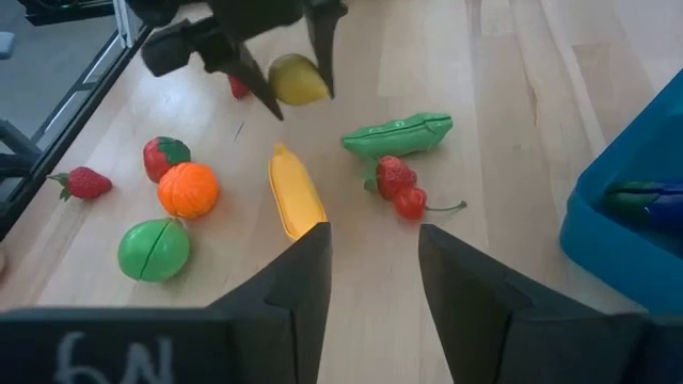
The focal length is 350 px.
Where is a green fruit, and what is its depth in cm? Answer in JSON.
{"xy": [155, 241], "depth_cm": 26.1}
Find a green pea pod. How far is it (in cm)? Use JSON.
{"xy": [399, 138], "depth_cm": 29.0}
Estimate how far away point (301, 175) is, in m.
0.28
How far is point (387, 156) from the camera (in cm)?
28.2
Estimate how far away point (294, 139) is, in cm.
35.1
